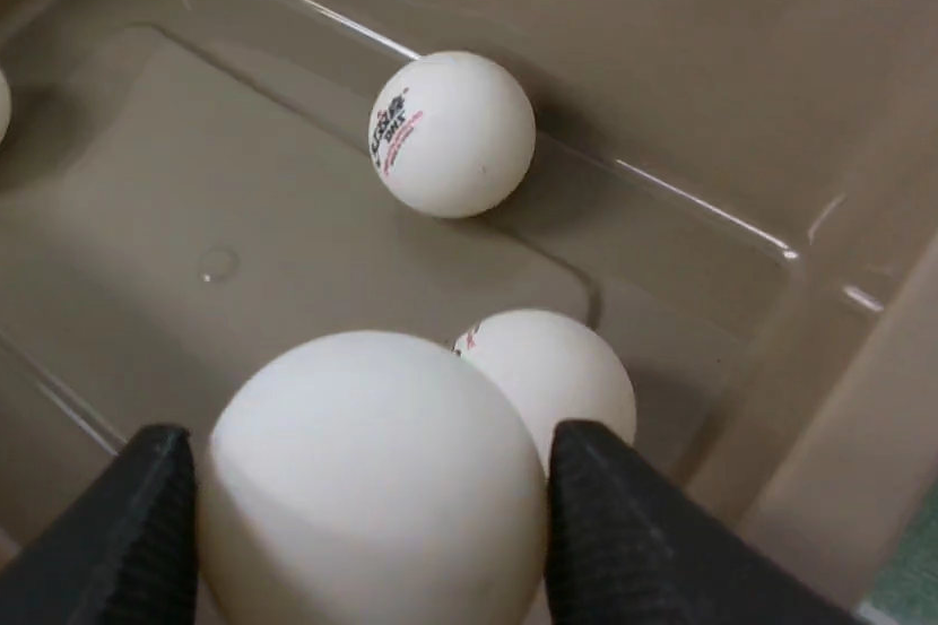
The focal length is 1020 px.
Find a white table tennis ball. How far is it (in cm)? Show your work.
Position in the image: (372, 482)
Edges: (200, 478), (544, 478)
Size in the image = 544 − 200 = 344 px
True size ≈ 3.6 cm
Distance = focal length × true size ÷ size in the image = 1020 × 3.6 ÷ 344 = 10.7 cm
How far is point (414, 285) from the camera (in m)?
0.251
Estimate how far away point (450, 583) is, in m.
0.097
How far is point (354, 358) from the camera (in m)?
0.112
